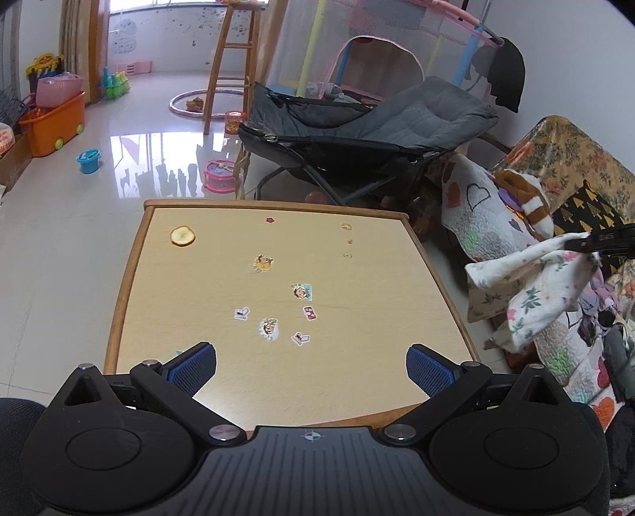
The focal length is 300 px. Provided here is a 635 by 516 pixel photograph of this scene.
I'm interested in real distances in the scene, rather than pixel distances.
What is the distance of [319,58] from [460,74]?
65.3 centimetres

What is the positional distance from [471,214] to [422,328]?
811 mm

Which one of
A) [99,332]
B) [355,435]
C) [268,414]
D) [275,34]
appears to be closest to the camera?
[355,435]

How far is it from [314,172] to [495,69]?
3.853ft

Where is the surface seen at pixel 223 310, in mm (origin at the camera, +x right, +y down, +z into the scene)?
(-116, 43, 364)

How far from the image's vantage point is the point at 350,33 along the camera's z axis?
3.305 feet

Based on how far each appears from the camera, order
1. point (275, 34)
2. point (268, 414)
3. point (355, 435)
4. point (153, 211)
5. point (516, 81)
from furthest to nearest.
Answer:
point (275, 34) → point (516, 81) → point (153, 211) → point (268, 414) → point (355, 435)

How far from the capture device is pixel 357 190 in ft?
2.969

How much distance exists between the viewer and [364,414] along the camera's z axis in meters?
0.311

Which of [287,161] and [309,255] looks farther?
[287,161]

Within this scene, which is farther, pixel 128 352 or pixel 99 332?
pixel 99 332

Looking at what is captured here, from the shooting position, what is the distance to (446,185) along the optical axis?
3.865ft

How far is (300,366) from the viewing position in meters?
0.337

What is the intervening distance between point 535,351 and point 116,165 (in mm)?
2099

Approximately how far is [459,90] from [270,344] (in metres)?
1.098

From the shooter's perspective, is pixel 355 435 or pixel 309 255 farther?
pixel 309 255

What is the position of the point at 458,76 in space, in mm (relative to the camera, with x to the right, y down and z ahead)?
(642, -900, 1023)

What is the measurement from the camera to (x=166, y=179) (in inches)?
50.44

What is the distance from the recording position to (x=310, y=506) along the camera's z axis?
0.129 feet

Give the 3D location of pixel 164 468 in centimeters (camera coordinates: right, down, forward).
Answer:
(-2.9, 3.7, 4.4)

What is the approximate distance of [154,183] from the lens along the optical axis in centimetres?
123.9

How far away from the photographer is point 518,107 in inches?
47.81

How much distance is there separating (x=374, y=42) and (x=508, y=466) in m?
1.496
